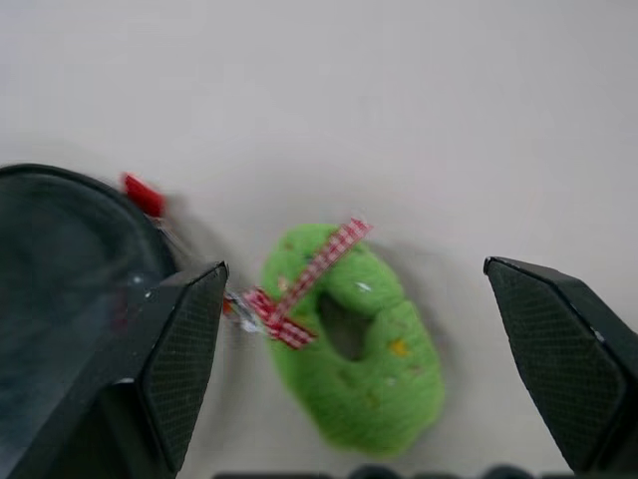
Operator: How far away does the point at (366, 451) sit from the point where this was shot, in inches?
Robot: 4.9 in.
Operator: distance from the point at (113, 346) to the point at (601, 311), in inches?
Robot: 3.4 in.
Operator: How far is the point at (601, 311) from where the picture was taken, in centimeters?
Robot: 7.0 cm.
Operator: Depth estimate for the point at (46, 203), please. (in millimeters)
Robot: 153 mm.
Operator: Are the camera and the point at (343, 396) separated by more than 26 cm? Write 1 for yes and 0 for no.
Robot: 0
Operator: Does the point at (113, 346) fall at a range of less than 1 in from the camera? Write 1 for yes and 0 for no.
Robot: 0
